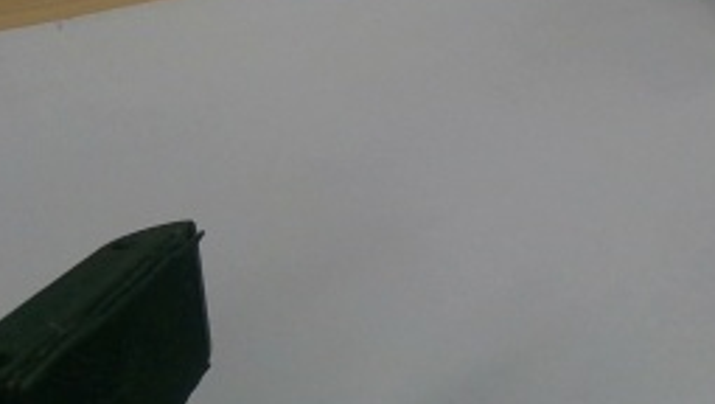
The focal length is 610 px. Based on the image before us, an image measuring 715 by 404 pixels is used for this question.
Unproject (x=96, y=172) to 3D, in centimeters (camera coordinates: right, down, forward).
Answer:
(-10.3, -1.2, 26.0)

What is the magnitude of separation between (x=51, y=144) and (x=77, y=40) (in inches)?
3.54

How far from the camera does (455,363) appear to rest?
0.622 feet

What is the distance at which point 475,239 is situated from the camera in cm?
22.9

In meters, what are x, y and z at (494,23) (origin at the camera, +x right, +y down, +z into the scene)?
(0.083, -0.107, 0.358)

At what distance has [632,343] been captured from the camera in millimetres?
192

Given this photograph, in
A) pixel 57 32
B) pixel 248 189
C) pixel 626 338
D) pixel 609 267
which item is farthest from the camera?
pixel 57 32

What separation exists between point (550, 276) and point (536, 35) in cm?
18.6

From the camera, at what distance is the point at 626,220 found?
23.5 centimetres

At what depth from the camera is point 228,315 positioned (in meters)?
0.206

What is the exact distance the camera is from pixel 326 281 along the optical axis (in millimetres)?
216

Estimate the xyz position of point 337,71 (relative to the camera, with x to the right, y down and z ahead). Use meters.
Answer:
(-0.009, -0.067, 0.317)

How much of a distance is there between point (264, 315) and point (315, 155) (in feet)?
0.279

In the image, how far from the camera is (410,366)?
0.622 ft

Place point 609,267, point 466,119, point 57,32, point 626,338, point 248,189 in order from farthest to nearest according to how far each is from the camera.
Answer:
point 57,32 → point 466,119 → point 248,189 → point 609,267 → point 626,338

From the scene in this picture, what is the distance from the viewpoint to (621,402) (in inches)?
6.99

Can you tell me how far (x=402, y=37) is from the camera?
0.344 m

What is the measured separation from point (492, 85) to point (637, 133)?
0.251 ft

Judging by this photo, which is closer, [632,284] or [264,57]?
[632,284]

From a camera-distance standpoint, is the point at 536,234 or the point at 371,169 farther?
the point at 371,169

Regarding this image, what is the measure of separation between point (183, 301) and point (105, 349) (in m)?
0.015

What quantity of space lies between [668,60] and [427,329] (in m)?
0.237

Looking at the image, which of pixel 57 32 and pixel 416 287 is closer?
pixel 416 287
